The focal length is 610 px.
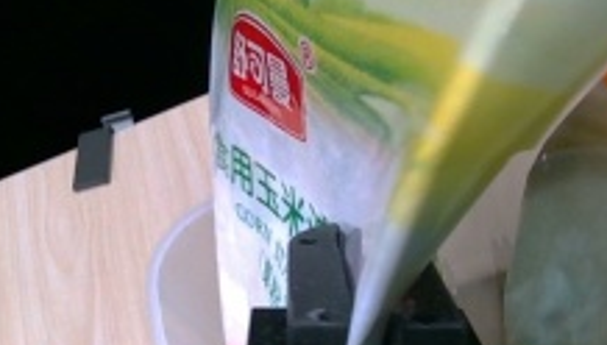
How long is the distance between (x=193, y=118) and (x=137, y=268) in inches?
4.03

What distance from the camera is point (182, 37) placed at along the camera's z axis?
0.818 metres

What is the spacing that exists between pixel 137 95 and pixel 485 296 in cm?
71.3

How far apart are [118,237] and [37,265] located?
0.046 m

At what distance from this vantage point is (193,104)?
1.200ft

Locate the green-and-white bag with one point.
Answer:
[368,104]

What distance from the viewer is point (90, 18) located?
0.759 meters

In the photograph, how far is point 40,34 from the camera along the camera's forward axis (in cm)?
75.6

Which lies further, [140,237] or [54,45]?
[54,45]

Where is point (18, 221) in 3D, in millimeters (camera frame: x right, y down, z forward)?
(-161, 27, 334)

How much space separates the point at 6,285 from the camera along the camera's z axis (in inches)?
12.04

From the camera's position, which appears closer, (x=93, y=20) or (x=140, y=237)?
(x=140, y=237)

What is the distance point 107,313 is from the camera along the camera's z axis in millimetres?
281

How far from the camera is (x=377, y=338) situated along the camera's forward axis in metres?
0.079

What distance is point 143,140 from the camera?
35.5cm

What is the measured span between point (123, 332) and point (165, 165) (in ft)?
0.333

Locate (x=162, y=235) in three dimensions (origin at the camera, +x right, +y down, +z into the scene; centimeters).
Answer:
(-7.2, 3.2, 30.5)
